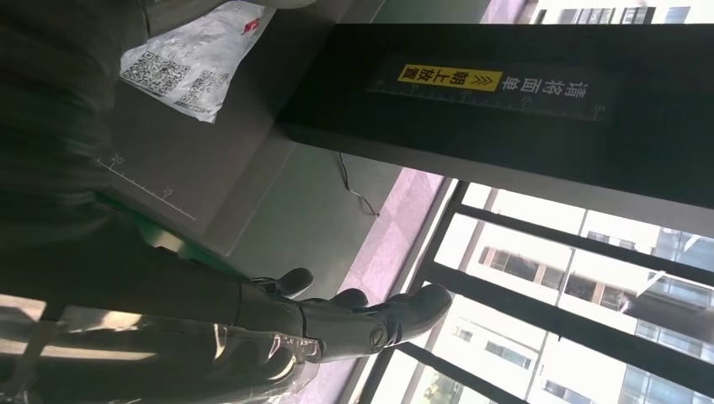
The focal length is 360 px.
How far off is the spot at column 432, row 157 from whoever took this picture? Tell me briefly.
290 millimetres from the camera.

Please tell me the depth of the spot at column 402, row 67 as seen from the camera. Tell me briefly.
Roughly 340 millimetres.

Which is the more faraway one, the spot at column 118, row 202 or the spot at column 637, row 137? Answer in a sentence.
The spot at column 118, row 202 is further.

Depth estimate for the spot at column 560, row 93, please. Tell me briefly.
259 millimetres from the camera.

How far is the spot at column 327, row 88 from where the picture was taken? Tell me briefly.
Around 374 millimetres.

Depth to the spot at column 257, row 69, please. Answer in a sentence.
I'd say 353 millimetres.

